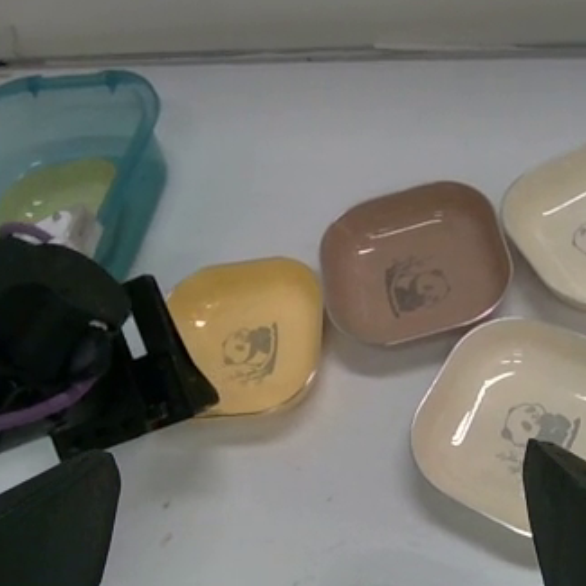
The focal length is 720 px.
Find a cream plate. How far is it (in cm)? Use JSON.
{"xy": [523, 379], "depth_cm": 51.4}
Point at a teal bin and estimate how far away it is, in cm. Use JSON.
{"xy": [45, 145], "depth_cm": 76.5}
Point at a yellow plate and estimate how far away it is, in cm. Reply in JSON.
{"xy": [246, 316], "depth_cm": 60.4}
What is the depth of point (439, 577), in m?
0.463
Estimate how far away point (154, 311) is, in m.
0.456
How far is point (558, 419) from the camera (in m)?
0.493
